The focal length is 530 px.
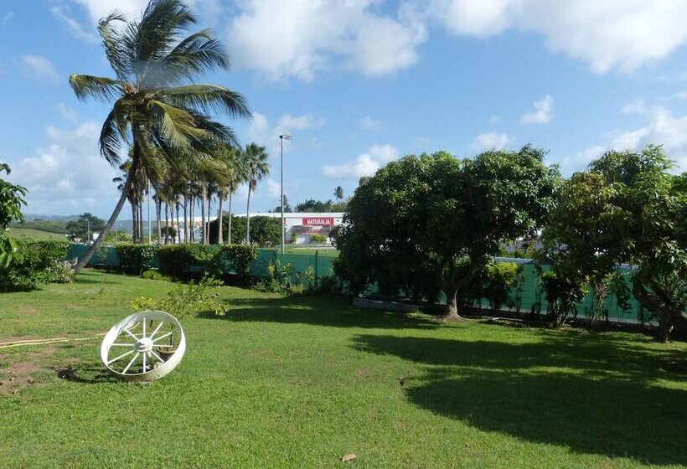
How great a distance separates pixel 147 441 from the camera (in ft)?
14.9

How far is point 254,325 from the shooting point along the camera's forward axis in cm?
1172

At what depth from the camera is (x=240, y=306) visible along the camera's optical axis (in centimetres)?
1555

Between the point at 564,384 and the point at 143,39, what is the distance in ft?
57.0

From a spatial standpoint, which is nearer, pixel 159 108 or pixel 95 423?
pixel 95 423

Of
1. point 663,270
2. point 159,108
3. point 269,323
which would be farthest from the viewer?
point 159,108

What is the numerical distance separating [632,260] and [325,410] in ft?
16.5

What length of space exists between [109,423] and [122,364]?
228 centimetres

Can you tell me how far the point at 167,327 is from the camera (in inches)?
390

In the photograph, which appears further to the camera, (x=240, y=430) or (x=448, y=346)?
(x=448, y=346)

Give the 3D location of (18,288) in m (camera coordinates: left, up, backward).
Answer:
(10.60, -1.76, -17.28)

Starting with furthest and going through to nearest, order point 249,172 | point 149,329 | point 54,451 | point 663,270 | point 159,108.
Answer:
1. point 249,172
2. point 159,108
3. point 149,329
4. point 663,270
5. point 54,451

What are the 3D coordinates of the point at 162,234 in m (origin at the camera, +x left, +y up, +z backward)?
(26.62, 0.06, -78.06)

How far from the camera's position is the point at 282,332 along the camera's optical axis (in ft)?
35.1

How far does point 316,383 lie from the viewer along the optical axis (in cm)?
666

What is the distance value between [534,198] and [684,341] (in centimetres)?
423

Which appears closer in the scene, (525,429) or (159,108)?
(525,429)

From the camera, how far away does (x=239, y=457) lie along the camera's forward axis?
4234 mm

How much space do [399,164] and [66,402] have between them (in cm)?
980

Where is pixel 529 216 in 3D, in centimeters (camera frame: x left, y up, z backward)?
(-431, 42, -1224)

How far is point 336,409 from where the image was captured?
5543 millimetres

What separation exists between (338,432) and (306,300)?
12713 mm

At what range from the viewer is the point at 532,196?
1208 centimetres
